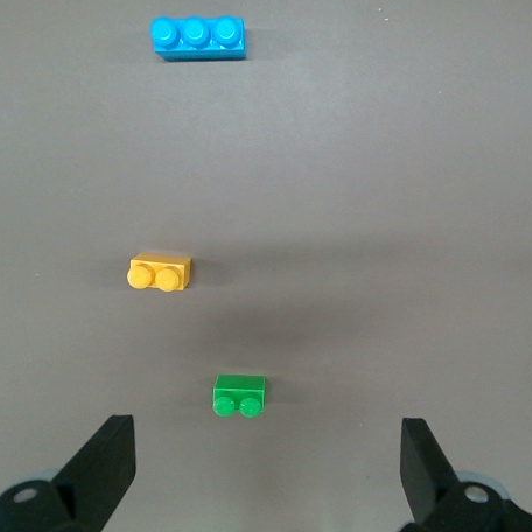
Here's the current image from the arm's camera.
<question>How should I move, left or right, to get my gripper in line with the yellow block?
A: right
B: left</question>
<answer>B</answer>
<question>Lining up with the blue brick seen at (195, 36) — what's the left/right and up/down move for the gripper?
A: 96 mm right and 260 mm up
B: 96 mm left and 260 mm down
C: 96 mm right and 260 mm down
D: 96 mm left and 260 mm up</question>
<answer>D</answer>
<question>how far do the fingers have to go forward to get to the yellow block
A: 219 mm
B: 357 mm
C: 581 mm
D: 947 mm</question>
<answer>B</answer>
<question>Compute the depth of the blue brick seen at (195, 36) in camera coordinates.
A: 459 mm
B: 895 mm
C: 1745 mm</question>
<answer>A</answer>
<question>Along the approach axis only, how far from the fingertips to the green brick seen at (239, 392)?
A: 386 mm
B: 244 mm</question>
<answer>A</answer>
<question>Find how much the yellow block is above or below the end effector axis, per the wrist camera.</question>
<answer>16 mm up</answer>
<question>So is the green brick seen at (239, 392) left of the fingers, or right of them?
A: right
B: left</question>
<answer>B</answer>
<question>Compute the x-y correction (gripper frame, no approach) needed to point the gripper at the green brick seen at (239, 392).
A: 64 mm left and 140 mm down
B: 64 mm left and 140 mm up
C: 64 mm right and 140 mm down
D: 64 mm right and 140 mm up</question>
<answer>A</answer>
